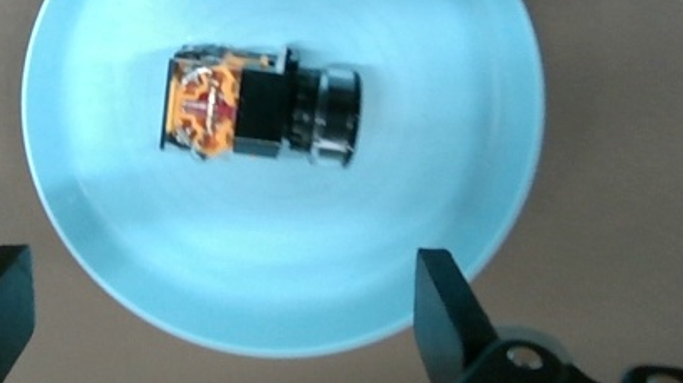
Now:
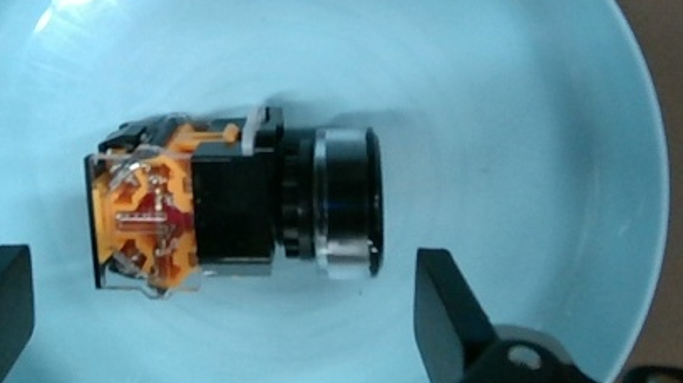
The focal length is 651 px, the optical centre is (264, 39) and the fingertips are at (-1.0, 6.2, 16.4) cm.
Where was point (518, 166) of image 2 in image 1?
[446, 117]
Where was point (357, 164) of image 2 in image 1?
[347, 92]
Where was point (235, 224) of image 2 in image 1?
[264, 118]
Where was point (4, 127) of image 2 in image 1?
[99, 35]
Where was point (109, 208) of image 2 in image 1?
[179, 96]
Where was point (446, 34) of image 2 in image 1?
[415, 20]
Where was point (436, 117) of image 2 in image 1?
[398, 74]
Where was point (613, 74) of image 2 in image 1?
[519, 67]
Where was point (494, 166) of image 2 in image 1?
[431, 113]
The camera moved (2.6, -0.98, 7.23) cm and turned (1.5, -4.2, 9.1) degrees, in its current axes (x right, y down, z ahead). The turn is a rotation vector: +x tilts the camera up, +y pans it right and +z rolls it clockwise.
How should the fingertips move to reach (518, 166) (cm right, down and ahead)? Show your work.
In image 1: (446, 117)
Lens distortion: small
With the camera's turn undone = (446, 117) rotated by (-1.5, 4.2, -9.1) degrees = (511, 102)
Parallax in y = 102 - 166 = -64 px
Pixels from centre = 102 - 39 = 63 px
Depth = (focal length * move down - pixels from centre * move ahead) / parallax = (651 * (-0.98) - 63 * 7.23) / (-64) = (-637.98 - 455.49) / (-64) = -1093.47 / (-64) = 17.1 cm
Right of the camera = (x - centre x) * depth / focal length = (518 - 264) * 17.1 / 651 = 6.7 cm
Down from the camera = (y - centre y) * depth / focal length = (166 - 39) * 17.1 / 651 = 3.3 cm
Offset = (right, down, depth) - fingertips = (6.7, 3.3, 17.1) - (-1.0, 6.2, 16.4) = (7.7, -2.9, 0.7) cm
Between the fingers? no
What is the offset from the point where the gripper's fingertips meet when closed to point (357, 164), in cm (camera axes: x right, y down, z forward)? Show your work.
In image 1: (347, 92)
Lens distortion: small
With the camera's turn undone = (347, 92) rotated by (-1.5, 4.2, -9.1) degrees = (405, 92)
Parallax in y = 92 - 164 = -72 px
Pixels from centre = 92 - 39 = 53 px
Depth = (focal length * move down - pixels from centre * move ahead) / parallax = (651 * (-0.98) - 53 * 7.23) / (-72) = (-637.98 - 383.19) / (-72) = -1021.17 / (-72) = 14.2 cm
Right of the camera = (x - centre x) * depth / focal length = (357 - 264) * 14.2 / 651 = 2.0 cm
Down from the camera = (y - centre y) * depth / focal length = (164 - 39) * 14.2 / 651 = 2.7 cm
Offset = (right, down, depth) - fingertips = (2.0, 2.7, 14.2) - (-1.0, 6.2, 16.4) = (3.0, -3.5, -2.2) cm
Between the fingers? no
